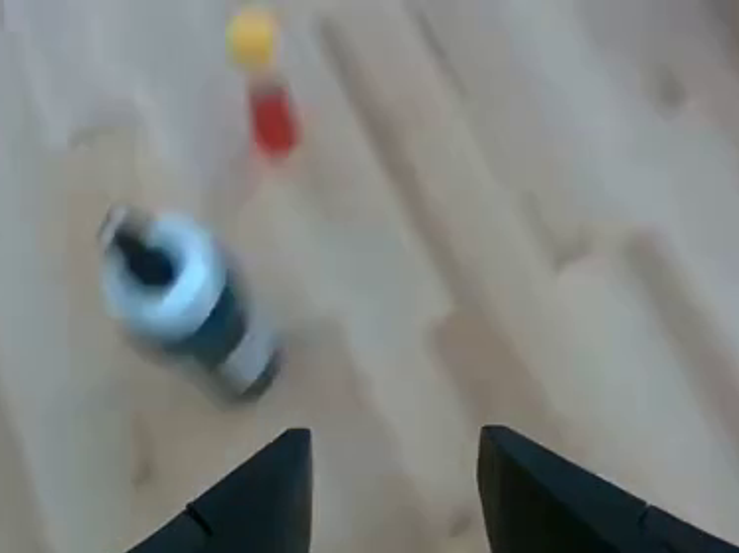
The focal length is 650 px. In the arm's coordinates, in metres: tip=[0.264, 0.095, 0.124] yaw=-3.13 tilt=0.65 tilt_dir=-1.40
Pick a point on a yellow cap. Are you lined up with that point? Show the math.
Yellow cap: pixel (257, 40)
Going straight down, the gripper lands at: (421, 502)
Offset right in the picture ≈ -0.049 m
Offset up in the picture ≈ 0.151 m
Picture right, in the arm's axes = (cos(yaw), sin(yaw)) = (cos(-3.13), sin(-3.13)) = (-1.000, -0.012)
Picture up, in the arm's axes = (-sin(yaw), cos(yaw)) = (0.012, -1.000)
Move = offset right · picture right + offset up · picture up = -0.049 · (-1.000, -0.012) + 0.151 · (0.012, -1.000) = (0.051, -0.150) m
Target = tip + move = (0.264, 0.095) + (0.051, -0.150) = (0.315, -0.055) m
Distance to move = √(0.051² + (-0.150)²) = 0.158 m
Lined up (within 0.02 m)? 0.158 ≥ 0.02, so no
